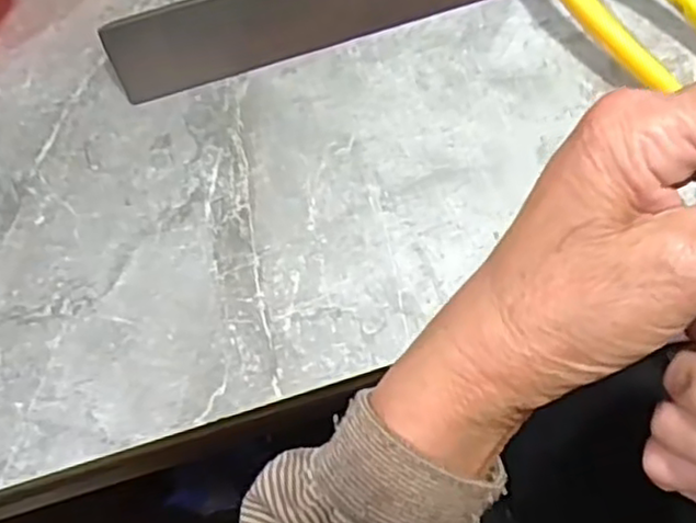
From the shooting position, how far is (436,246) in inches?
12.68

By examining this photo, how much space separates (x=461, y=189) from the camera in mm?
329

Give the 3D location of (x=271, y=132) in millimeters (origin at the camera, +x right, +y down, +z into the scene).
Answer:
(-36, -60, 351)

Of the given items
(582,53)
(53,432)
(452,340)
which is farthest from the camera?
(582,53)

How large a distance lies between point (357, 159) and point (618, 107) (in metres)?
0.156

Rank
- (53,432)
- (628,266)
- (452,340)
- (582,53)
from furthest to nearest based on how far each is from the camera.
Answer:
1. (582,53)
2. (53,432)
3. (452,340)
4. (628,266)

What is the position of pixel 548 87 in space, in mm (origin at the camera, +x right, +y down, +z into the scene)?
(92, -80, 341)

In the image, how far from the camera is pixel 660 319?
0.198 meters

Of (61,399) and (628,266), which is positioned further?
(61,399)

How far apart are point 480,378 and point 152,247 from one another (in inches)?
7.07

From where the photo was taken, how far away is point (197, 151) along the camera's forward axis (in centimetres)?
35.2

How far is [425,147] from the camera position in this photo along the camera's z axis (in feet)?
1.111

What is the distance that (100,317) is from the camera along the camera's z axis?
33.0 cm

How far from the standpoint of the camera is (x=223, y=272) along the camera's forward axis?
33.0 centimetres

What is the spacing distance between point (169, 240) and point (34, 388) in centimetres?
8.3

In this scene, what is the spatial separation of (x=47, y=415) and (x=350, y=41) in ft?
0.708

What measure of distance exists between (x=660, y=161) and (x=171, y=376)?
0.210 metres

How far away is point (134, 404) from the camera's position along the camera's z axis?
31.4 cm

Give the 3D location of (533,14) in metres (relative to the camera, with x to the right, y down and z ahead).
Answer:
(0.089, -0.119, 0.356)

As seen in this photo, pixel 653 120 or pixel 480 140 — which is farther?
pixel 480 140

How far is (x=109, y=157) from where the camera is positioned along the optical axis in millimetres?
357

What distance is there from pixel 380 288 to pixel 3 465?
169 mm

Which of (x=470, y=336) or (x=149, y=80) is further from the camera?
(x=149, y=80)
